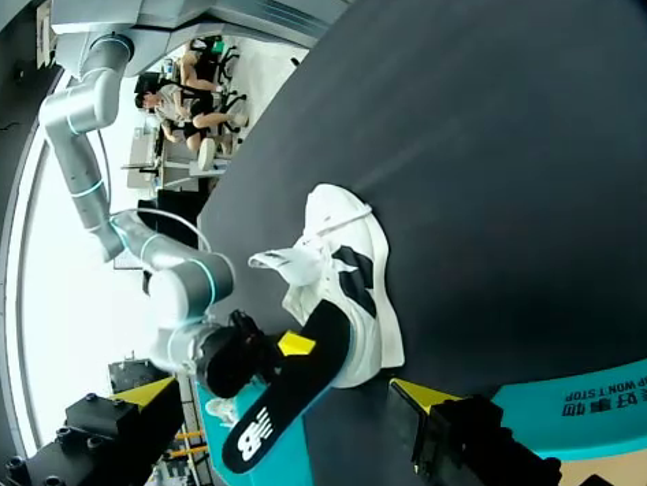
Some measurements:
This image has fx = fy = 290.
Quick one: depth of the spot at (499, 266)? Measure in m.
0.262 m.
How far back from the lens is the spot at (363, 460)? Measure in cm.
37.8 cm.
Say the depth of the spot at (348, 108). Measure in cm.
44.9 cm.
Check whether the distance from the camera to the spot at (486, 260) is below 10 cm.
No.
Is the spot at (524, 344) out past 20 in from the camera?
No.
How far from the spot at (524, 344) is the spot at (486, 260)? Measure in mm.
97 mm.
